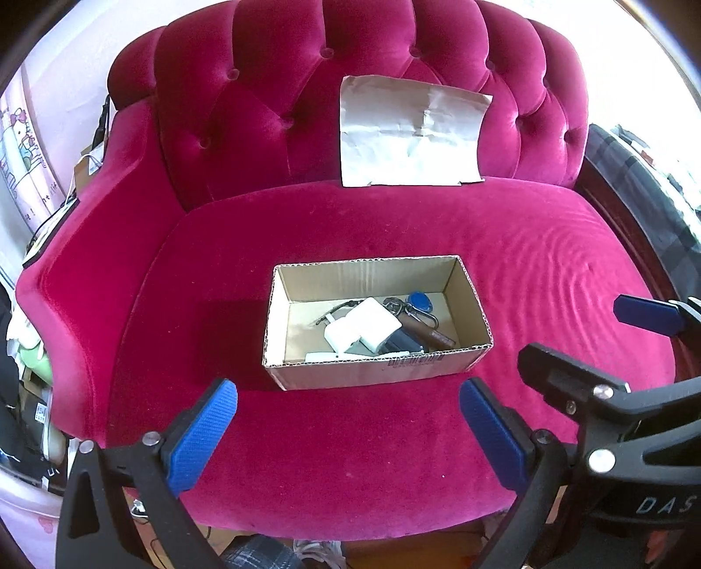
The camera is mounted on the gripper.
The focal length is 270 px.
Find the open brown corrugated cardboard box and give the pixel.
(377, 322)
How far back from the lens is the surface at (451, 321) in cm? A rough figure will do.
About 32 centimeters
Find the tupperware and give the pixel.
I can't spot any tupperware.
